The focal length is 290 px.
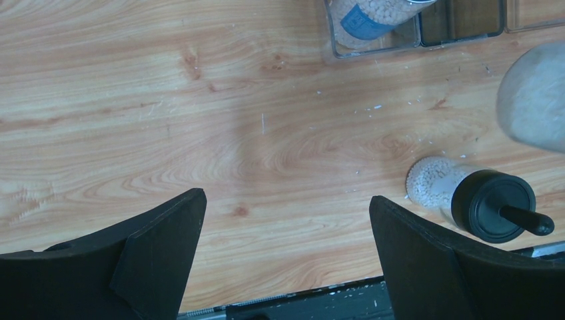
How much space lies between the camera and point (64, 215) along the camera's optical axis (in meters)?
0.318

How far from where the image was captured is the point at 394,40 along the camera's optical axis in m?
0.317

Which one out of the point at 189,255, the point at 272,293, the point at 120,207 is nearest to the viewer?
the point at 189,255

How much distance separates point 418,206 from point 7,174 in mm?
467

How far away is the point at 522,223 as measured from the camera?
0.716ft

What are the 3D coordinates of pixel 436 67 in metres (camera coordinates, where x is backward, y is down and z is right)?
(-0.327, -0.110, 0.171)

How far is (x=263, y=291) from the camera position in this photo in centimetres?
35.4

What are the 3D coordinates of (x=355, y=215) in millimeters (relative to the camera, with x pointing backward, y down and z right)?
(-348, 64, 82)

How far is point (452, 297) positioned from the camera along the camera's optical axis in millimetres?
74

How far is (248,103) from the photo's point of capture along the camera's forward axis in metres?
0.316

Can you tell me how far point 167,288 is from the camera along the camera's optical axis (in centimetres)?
10.6

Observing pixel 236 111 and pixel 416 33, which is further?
pixel 236 111

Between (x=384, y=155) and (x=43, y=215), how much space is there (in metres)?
0.392

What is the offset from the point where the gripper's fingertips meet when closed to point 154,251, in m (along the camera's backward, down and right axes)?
(0.054, 0.011, -0.044)

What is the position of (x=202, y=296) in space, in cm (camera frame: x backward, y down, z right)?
(-34.8, 16.2, -10.3)

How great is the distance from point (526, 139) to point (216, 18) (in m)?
0.288

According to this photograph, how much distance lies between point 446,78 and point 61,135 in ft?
1.418

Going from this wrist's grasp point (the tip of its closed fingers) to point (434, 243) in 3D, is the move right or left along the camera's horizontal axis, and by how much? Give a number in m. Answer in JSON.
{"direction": "right", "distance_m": 0.044}

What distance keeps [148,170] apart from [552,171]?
1.615 feet

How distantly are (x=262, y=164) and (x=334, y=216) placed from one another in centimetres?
10.7

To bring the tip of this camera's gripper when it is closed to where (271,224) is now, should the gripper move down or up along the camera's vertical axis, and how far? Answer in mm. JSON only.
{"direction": "down", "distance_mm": 54}

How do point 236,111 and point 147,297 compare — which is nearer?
point 147,297

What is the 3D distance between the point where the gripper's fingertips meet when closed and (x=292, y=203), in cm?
19.2

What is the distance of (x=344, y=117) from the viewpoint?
32.8 cm

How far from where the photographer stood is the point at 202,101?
0.311m

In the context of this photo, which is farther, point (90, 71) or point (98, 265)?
point (90, 71)

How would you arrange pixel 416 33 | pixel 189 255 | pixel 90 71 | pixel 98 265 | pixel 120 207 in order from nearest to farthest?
pixel 98 265 → pixel 189 255 → pixel 416 33 → pixel 90 71 → pixel 120 207
